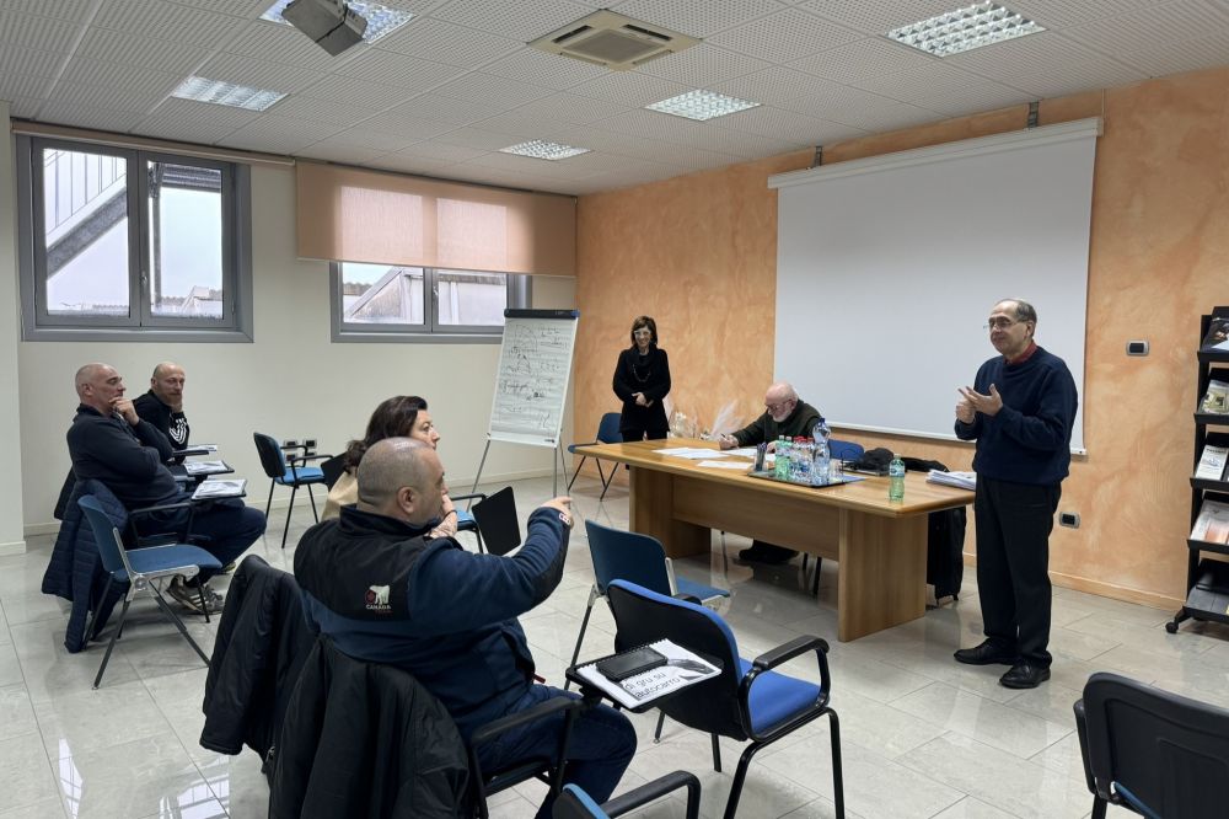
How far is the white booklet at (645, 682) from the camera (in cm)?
181.6
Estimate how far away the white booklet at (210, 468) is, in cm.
521.5
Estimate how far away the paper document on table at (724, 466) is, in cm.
466.4
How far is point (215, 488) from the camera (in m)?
4.359
